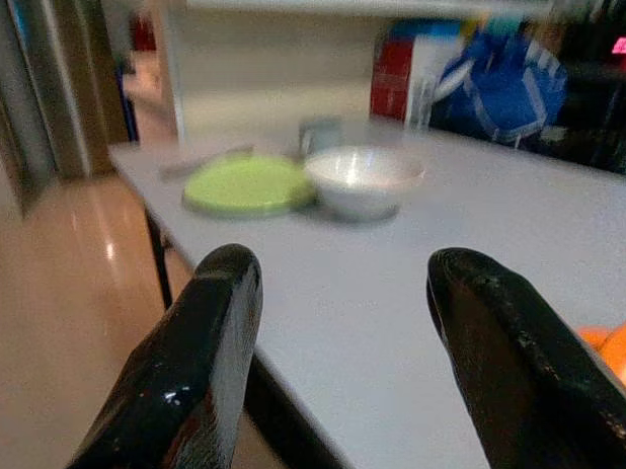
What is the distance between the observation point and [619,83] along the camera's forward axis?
0.96m

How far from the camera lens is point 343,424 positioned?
262 mm

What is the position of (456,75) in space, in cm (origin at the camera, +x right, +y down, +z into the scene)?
(34.6, -38.4, 98.6)

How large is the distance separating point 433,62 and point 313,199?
69.4cm

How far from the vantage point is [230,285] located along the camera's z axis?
0.07 m

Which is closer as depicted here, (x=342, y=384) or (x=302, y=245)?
(x=342, y=384)

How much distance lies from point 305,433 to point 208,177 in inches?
18.49

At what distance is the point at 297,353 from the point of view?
1.050ft

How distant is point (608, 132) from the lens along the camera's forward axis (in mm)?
922

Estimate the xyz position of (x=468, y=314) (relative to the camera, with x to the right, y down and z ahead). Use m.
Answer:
(0.030, 0.015, 0.078)

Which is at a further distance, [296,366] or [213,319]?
[296,366]

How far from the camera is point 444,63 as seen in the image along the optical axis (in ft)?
3.51

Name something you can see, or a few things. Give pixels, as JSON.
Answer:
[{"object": "glass", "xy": [316, 137]}]

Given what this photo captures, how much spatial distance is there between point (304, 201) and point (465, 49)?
0.71 meters

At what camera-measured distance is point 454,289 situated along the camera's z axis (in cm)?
8.4

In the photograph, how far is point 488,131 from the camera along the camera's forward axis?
0.96m

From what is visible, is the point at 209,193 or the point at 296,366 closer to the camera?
the point at 296,366

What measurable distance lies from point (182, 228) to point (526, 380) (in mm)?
494
